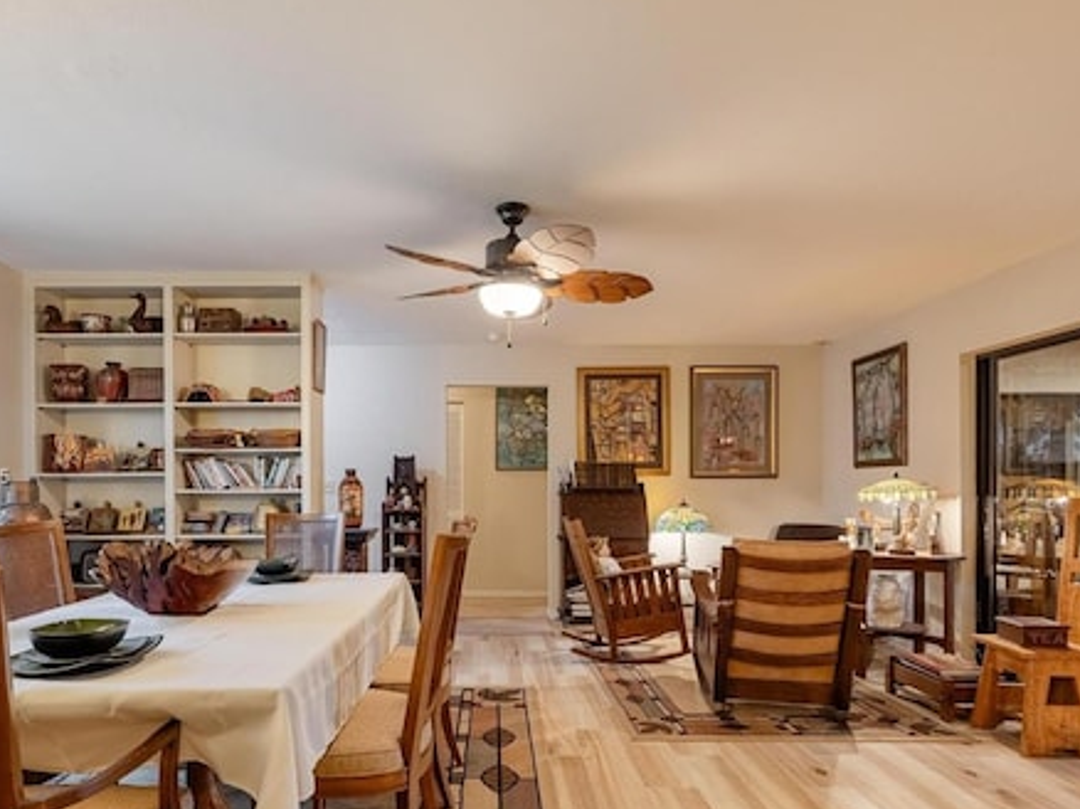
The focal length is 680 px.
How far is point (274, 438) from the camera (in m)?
4.254
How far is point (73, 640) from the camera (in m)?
1.542
